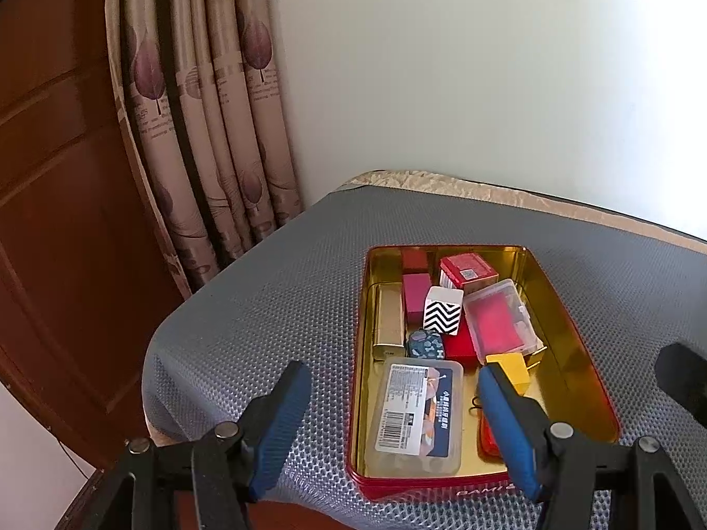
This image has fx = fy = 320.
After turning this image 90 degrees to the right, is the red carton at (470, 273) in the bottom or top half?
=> Bottom.
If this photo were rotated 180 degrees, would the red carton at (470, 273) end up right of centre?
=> No.
